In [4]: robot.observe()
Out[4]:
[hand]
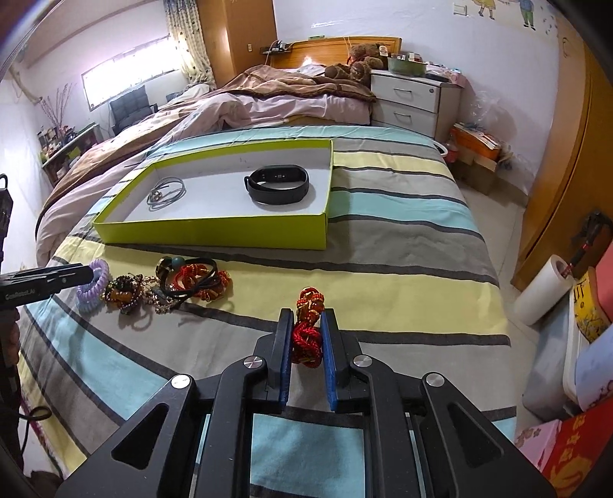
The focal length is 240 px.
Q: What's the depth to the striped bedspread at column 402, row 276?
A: ~156 mm.
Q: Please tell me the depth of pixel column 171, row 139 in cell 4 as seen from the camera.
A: ~612 mm.
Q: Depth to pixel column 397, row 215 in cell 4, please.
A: ~199 mm.
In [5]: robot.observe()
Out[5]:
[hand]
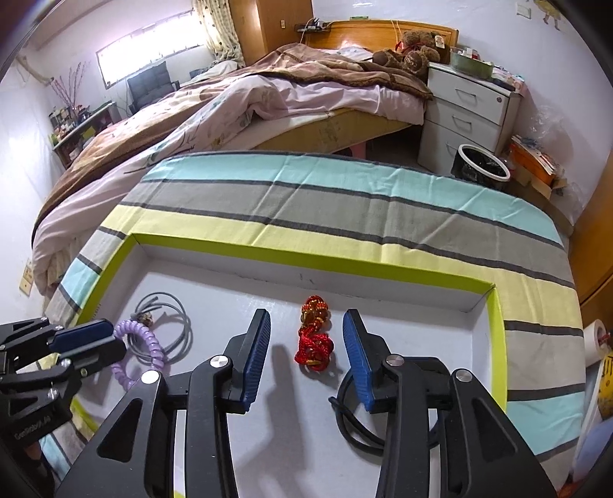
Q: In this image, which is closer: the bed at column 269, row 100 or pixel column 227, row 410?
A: Pixel column 227, row 410.
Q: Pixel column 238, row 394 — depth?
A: ~66 mm.
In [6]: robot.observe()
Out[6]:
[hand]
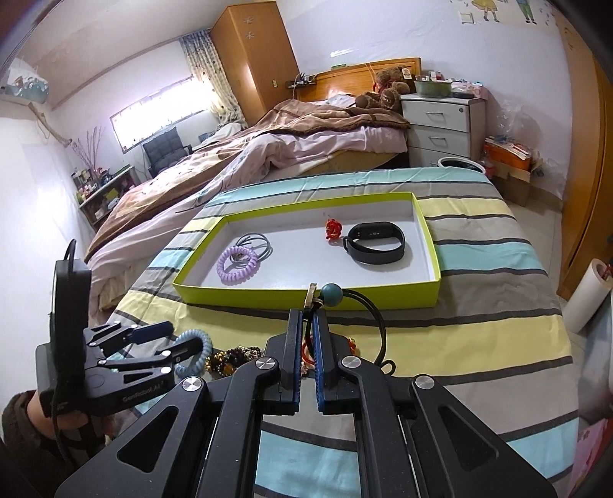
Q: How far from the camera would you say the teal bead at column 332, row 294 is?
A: ~132 mm.
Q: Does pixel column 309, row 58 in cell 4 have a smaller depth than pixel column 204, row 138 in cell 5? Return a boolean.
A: False
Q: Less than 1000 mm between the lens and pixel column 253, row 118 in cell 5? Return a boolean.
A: True
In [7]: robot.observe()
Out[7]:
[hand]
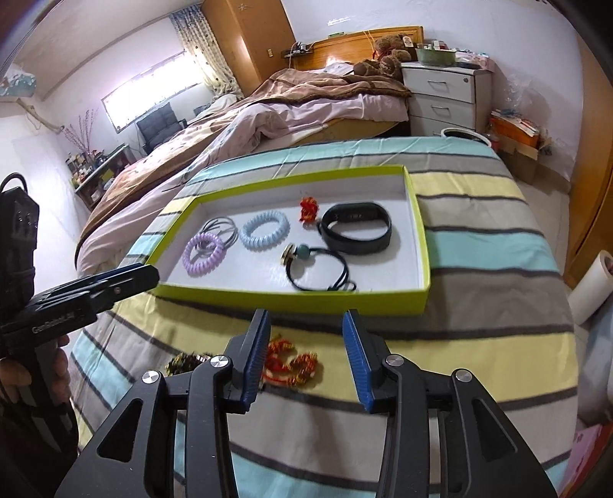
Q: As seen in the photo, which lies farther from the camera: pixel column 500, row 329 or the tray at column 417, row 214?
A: The tray at column 417, row 214.
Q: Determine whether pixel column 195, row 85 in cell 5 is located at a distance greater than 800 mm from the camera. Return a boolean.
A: True
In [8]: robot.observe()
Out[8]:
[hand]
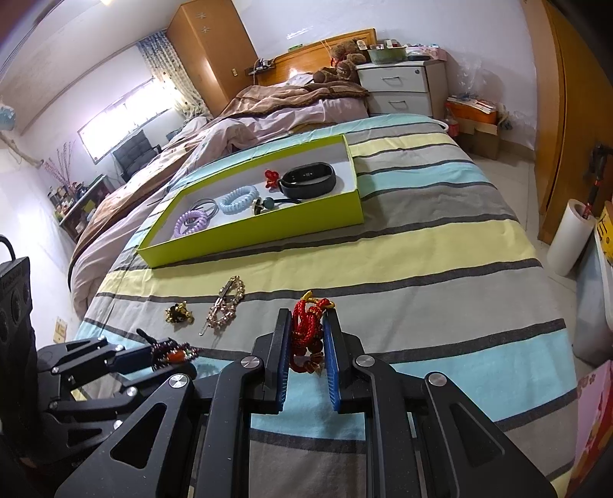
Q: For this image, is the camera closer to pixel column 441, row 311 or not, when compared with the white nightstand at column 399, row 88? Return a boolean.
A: True
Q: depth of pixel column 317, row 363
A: ~113 mm.
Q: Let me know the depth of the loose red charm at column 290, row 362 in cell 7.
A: ~147 mm.
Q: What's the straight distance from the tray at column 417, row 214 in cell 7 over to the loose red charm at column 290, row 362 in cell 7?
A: ~143 mm.
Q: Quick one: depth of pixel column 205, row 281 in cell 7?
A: ~227 mm.
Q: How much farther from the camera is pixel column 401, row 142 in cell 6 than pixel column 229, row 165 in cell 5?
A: 835 mm.
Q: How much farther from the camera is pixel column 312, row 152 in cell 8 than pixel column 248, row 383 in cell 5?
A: 225 mm.
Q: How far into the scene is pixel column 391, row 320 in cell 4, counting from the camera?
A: ~137 mm.
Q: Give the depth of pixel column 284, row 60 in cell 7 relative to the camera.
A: ~1772 mm.
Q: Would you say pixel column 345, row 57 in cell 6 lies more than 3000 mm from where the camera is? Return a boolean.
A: False
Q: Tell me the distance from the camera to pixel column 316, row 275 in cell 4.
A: ~167 mm.
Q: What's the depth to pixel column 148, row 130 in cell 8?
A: ~2084 mm.
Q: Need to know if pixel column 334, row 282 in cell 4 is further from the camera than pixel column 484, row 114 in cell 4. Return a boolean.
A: False
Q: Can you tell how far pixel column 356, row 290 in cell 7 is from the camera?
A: ~174 mm.
